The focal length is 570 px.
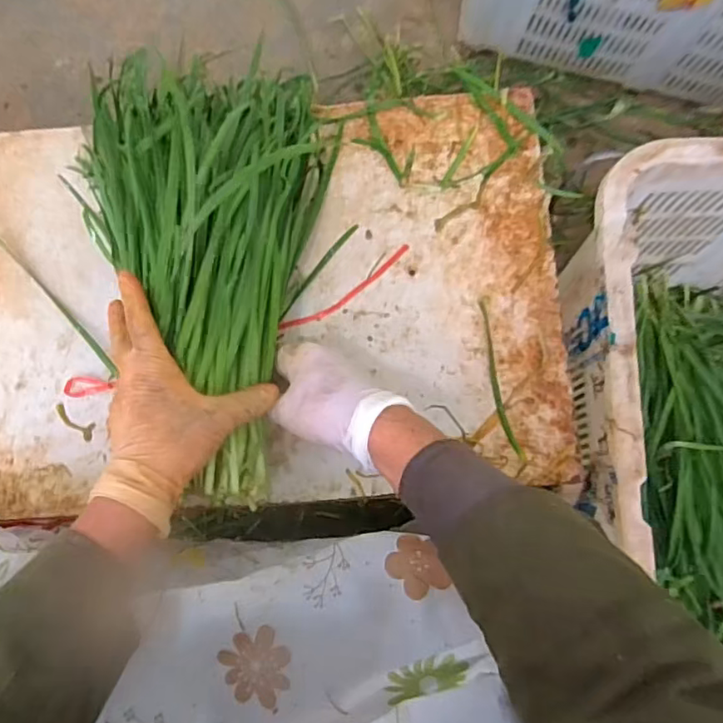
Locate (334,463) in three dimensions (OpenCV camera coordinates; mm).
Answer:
(-27, 96, 520)

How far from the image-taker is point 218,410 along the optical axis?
0.420 meters

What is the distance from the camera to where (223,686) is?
1.401ft

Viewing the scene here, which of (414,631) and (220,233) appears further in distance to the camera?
(220,233)

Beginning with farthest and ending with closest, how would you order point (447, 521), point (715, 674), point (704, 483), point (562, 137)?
point (562, 137) → point (704, 483) → point (447, 521) → point (715, 674)

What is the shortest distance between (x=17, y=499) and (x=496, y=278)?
49.4 centimetres

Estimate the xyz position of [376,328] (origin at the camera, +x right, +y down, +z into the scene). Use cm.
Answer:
(1.1, -2.7, 55.5)

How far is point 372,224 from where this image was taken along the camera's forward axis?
0.581 m

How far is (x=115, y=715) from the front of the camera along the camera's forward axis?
0.392 m

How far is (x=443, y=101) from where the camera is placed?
2.014 ft

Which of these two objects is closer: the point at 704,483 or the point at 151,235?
the point at 151,235

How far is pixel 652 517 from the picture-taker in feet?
2.190

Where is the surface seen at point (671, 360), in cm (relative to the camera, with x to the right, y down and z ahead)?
(36.1, 0.6, 72.2)

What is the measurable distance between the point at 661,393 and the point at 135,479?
1.984 feet

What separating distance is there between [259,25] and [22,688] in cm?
99.8

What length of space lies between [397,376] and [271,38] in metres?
0.695

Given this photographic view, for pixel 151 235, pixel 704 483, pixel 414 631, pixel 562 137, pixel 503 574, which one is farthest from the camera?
pixel 562 137

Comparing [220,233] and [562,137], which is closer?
[220,233]

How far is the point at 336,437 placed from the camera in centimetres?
41.7

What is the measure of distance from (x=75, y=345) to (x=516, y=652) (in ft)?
1.501

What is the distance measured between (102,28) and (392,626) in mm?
1023

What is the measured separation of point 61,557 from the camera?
0.332 metres

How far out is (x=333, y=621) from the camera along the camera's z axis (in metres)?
0.434
